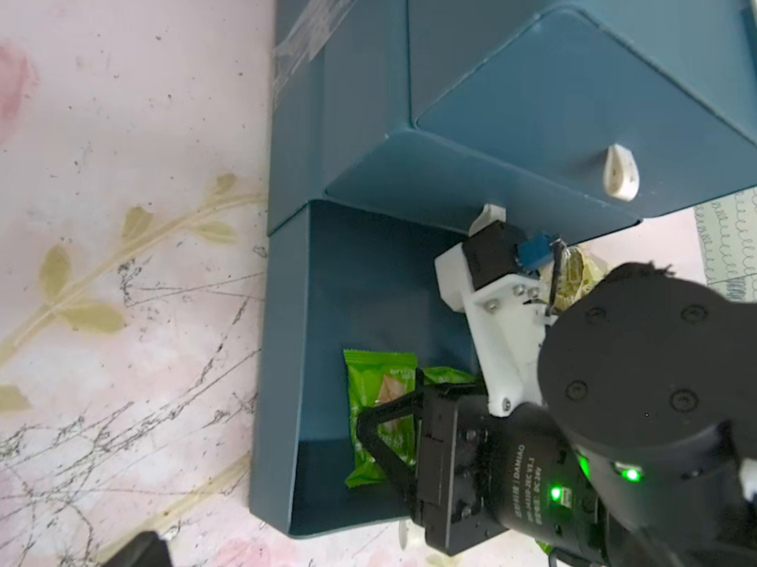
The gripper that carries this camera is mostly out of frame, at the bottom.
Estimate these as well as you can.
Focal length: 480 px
**Question:** How far is the green cookie packet in front of your fingers, counting only the gripper's forward direction? I need it in millimeters.
**Answer:** 203 mm from the fingertips.

**Question:** does the gripper need to shift right to line up with the green cookie packet
**Answer:** No.

